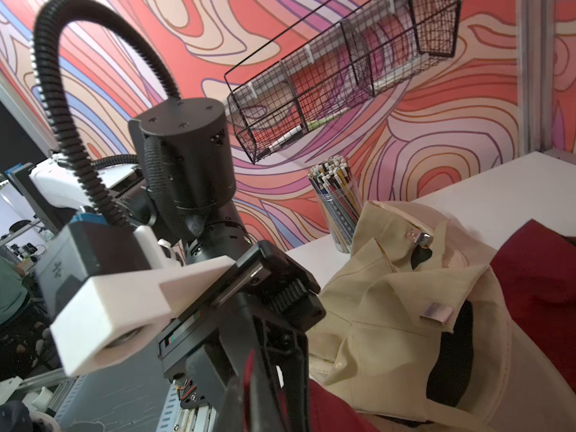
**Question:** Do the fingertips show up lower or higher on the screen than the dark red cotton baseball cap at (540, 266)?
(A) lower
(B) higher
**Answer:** A

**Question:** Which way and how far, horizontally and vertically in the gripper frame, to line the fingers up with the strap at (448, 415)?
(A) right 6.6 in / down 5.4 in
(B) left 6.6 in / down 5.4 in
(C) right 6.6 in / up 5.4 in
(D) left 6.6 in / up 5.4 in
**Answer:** A

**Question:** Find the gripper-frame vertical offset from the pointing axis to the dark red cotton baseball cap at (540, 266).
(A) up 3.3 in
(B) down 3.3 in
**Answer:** B

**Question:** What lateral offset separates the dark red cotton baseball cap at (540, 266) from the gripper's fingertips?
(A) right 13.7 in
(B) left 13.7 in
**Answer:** A

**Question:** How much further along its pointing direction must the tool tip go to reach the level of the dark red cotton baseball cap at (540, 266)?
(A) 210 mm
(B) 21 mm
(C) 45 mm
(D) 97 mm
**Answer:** A

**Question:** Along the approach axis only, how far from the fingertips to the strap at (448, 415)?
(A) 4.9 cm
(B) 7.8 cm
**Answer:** B

